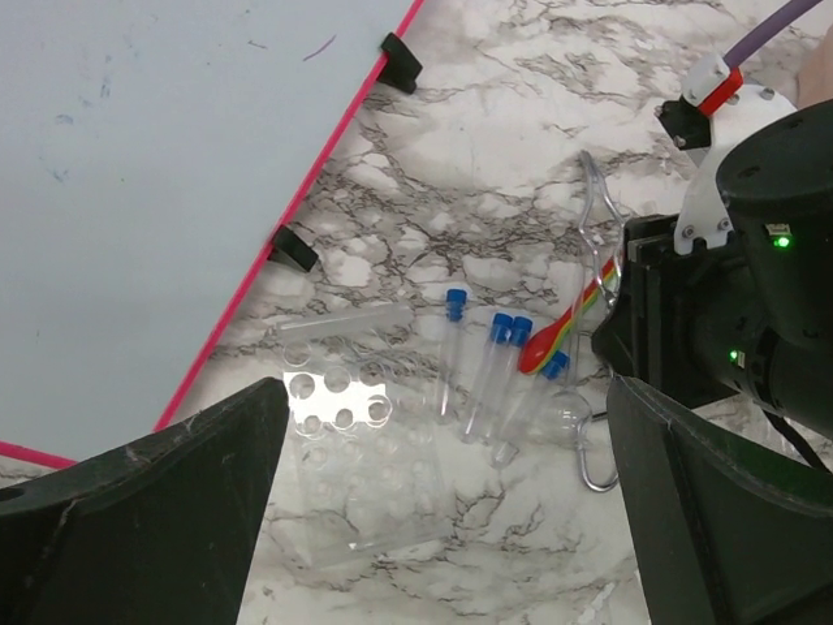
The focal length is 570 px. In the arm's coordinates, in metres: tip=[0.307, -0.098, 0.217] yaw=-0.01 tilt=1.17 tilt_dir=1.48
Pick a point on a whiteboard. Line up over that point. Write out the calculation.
Whiteboard: at (133, 117)
Spot straight below the gripper: (401, 446)
Offset right in the picture: about -0.138 m
Offset up in the picture: about 0.144 m
Picture right, in the arm's axes = (cos(yaw), sin(yaw)) = (cos(-0.01), sin(-0.01)) = (1.000, -0.010)
Picture up, in the arm's axes = (-sin(yaw), cos(yaw)) = (0.010, 1.000)
Move = offset right * picture right + offset up * picture up = -0.138 * (1.000, -0.010) + 0.144 * (0.010, 1.000) = (-0.137, 0.145) m
New position = tip + move = (0.307, -0.098) + (-0.137, 0.145) = (0.170, 0.047) m
Distance to move = sqrt((-0.137)^2 + 0.145^2) = 0.199 m
Lined up before the move (within 0.02 m)? 0.199 >= 0.02, so no
